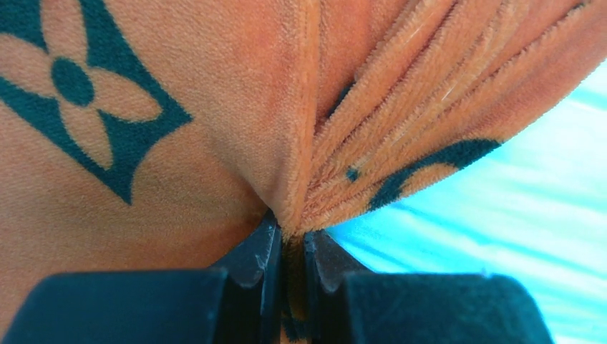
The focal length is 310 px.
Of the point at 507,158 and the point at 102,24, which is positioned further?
the point at 507,158

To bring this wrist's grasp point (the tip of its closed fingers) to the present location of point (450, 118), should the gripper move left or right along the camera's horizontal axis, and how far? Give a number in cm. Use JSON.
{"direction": "right", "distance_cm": 5.3}

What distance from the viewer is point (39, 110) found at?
9.5cm

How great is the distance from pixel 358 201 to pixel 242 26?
0.213 ft

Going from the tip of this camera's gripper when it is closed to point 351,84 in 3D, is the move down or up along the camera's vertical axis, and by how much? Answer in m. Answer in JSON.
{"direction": "up", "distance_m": 0.046}

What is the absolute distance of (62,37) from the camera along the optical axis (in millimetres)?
87

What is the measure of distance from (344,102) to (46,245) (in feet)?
0.402

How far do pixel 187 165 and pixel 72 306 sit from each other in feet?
0.258

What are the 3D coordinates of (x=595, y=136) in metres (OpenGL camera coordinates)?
(0.121, 0.016, -0.124)

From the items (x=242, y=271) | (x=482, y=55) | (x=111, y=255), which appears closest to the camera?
(x=242, y=271)

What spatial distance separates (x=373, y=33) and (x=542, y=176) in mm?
95

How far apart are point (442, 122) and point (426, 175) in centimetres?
1.8

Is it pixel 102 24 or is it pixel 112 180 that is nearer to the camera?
pixel 102 24

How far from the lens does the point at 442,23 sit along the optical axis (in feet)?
0.298

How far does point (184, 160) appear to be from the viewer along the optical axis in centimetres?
10.6

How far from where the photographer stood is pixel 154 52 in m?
0.088

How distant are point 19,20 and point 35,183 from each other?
0.167 ft

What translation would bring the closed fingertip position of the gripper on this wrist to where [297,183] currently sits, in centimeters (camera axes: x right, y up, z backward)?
(0.2, 1.5, 5.1)

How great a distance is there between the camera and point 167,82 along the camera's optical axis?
9.3 centimetres

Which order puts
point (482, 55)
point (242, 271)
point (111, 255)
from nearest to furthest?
point (242, 271)
point (482, 55)
point (111, 255)

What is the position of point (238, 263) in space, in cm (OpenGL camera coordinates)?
(-1.5, -2.3, -8.0)

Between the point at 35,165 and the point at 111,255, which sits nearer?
the point at 35,165

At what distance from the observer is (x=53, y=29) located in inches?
3.40

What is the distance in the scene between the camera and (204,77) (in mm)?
92

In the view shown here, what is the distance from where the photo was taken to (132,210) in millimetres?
114

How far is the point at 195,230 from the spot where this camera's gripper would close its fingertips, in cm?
4.7

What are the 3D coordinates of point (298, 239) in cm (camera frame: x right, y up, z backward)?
(0.0, -2.2, -10.3)
